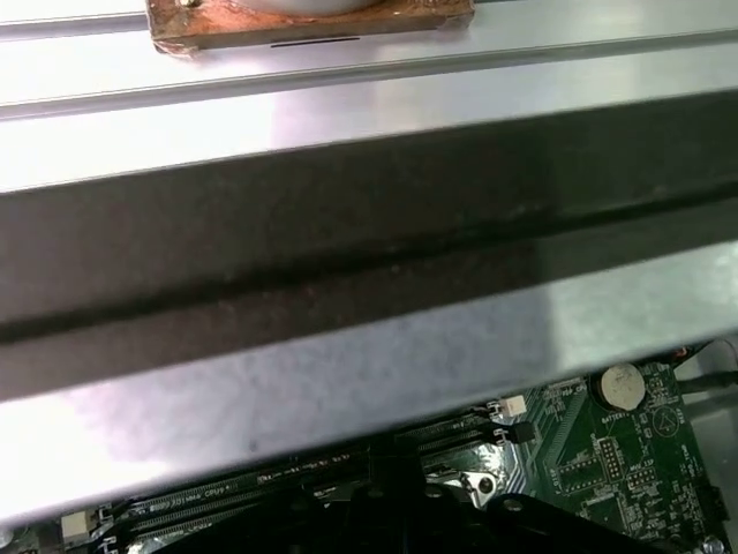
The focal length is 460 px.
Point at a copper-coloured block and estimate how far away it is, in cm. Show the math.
Pixel: (186, 25)
Edges: (150, 26), (466, 26)
Size in the image = 466 - 150 = 316 px
Actual size ≈ 15.4 cm
Depth = focal length × actual size / size in the image = 460 × 15.4 / 316 = 22.4 cm
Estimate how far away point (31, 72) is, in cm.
19.8
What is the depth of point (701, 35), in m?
0.260
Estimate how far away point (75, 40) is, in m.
0.204
